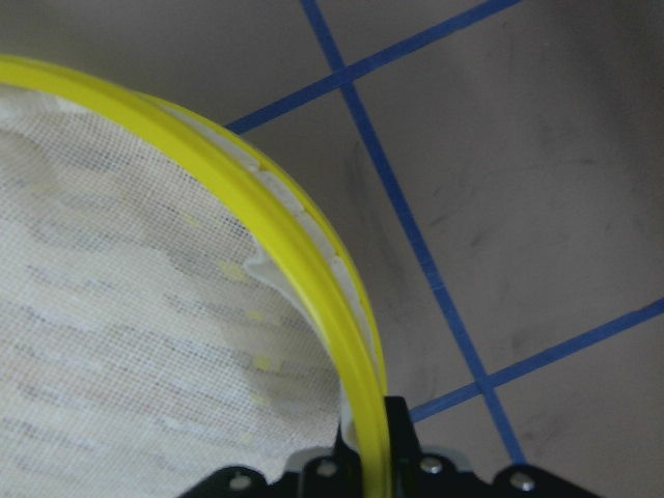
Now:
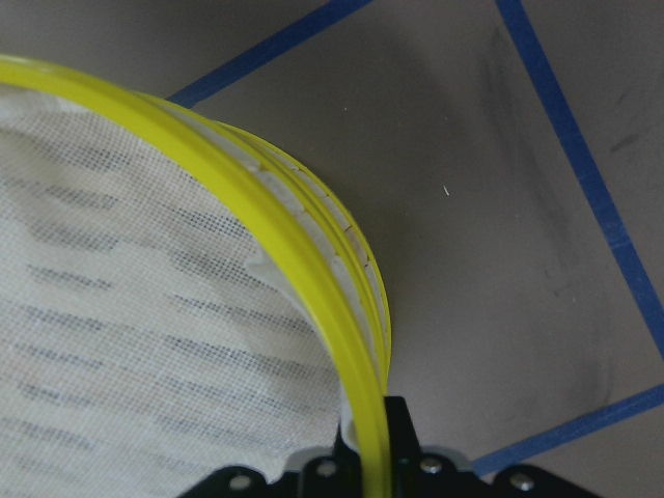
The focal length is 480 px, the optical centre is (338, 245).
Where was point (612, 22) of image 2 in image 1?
[430, 142]
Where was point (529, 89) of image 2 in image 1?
[378, 182]
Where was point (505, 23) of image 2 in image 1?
[362, 139]
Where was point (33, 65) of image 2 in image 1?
moved
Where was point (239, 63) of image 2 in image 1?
hidden
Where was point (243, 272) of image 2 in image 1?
moved
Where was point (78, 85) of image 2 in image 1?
moved
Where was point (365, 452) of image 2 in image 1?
moved
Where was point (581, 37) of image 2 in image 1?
[410, 151]
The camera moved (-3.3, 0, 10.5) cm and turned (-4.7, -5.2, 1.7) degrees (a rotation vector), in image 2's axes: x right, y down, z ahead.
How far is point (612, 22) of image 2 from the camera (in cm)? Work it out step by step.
In image 1: (430, 142)
Lens distortion: small
With the camera's turn undone = (430, 142) rotated by (4.7, 5.2, -1.7) degrees = (475, 94)
Disparity in x = 475 - 612 = -137 px
Pixels from centre = 475 - 338 = 137 px
Depth = (focal length * move right - pixels from centre * move ahead) / disparity = (480 * (-3.3) - 137 * 10.5) / (-137) = (-1584 - 1438.5) / (-137) = -3022.5 / (-137) = 22.1 cm
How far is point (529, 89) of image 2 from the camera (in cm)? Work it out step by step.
In image 1: (378, 182)
Lens distortion: small
With the camera's turn undone = (378, 182) rotated by (4.7, 5.2, -1.7) degrees = (421, 139)
Disparity in x = 421 - 529 = -108 px
Pixels from centre = 421 - 338 = 83 px
Depth = (focal length * move right - pixels from centre * move ahead) / disparity = (480 * (-3.3) - 83 * 10.5) / (-108) = (-1584 - 871.5) / (-108) = -2455.5 / (-108) = 22.7 cm
